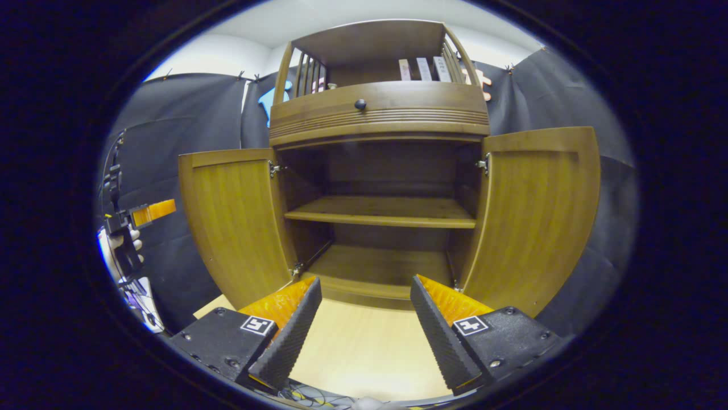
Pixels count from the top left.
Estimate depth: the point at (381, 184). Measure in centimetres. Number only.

78.1

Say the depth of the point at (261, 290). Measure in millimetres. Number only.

455

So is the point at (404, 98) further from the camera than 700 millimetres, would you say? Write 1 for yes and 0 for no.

0

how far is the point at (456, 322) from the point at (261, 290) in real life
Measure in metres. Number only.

0.585

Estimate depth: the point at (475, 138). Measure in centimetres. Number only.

31.6

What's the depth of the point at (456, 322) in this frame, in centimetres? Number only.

6.8

